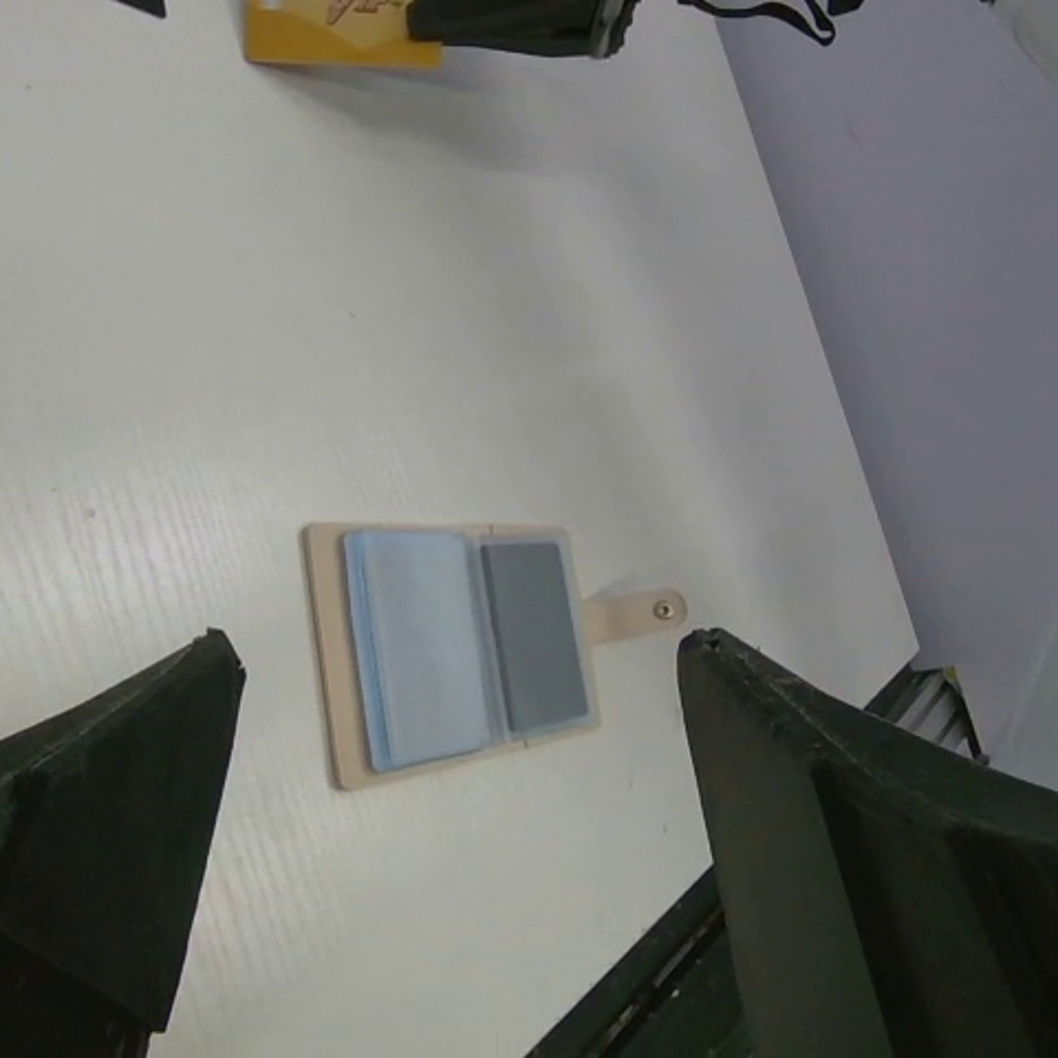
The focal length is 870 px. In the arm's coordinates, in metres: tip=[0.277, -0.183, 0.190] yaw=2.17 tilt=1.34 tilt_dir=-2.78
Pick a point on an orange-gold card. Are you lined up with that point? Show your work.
Orange-gold card: at (353, 42)
Spot straight below the gripper: (86, 748)
Gap right in the picture ≈ 0.050 m
Gap up in the picture ≈ 0.309 m
Picture right, in the arm's axes = (cos(yaw), sin(yaw)) = (cos(2.17), sin(2.17)) = (-0.564, 0.826)
Picture up, in the arm's axes = (-sin(yaw), cos(yaw)) = (-0.826, -0.564)
Move = gap right × picture right + gap up × picture up = 0.050 × (-0.564, 0.826) + 0.309 × (-0.826, -0.564) = (-0.283, -0.133) m
Goal = tip + move = (0.277, -0.183) + (-0.283, -0.133) = (-0.006, -0.316) m
Length of the move = √((-0.283)² + (-0.133)²) = 0.313 m
Lined up (within 0.02 m)? 0.313 ≥ 0.02, so no
